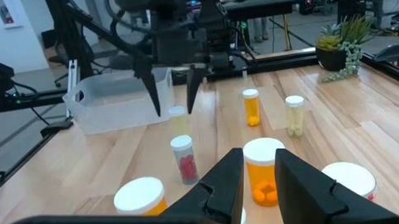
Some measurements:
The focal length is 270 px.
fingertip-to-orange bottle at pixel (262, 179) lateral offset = 1.9 centimeters to the right
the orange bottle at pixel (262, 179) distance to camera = 29.0 centimeters
